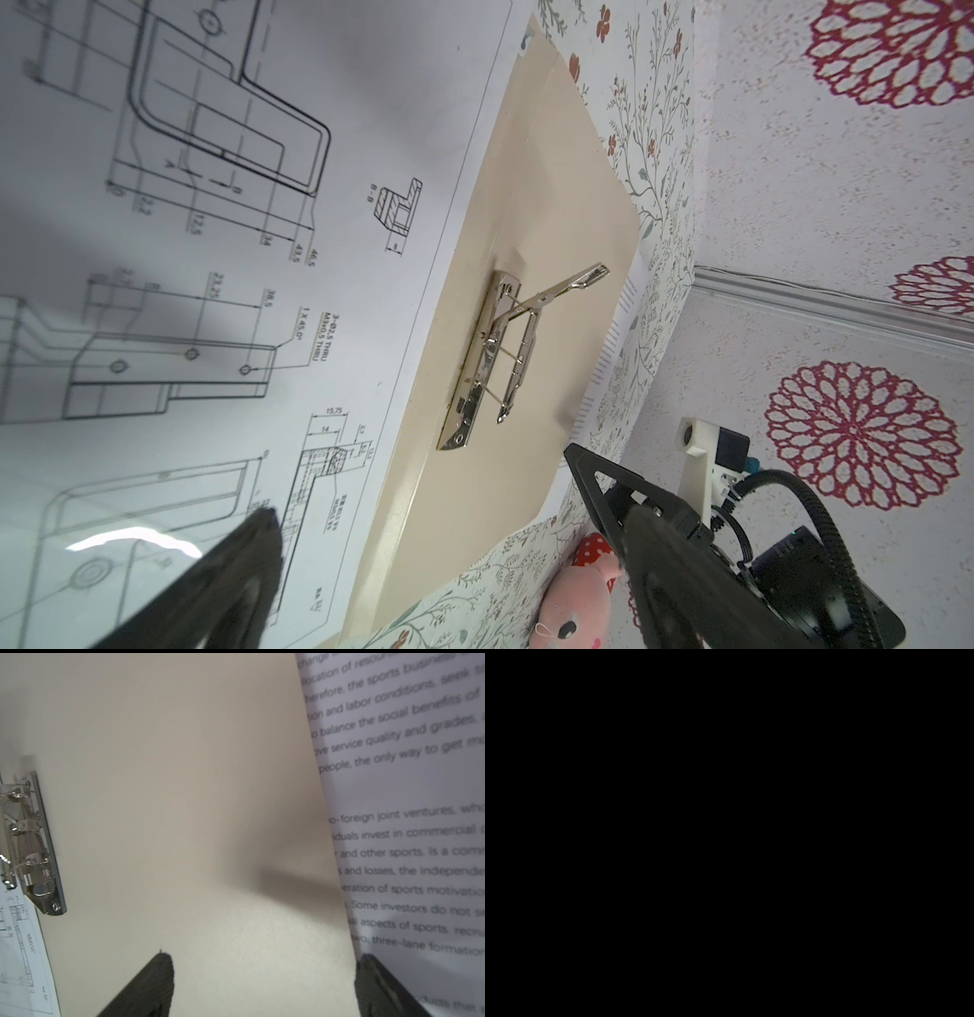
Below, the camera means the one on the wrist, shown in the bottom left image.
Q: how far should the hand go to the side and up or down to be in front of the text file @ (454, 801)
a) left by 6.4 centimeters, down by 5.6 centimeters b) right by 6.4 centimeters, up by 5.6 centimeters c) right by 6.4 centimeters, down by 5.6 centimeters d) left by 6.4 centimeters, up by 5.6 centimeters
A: b
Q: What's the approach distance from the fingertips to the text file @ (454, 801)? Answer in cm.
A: 1.6 centimeters
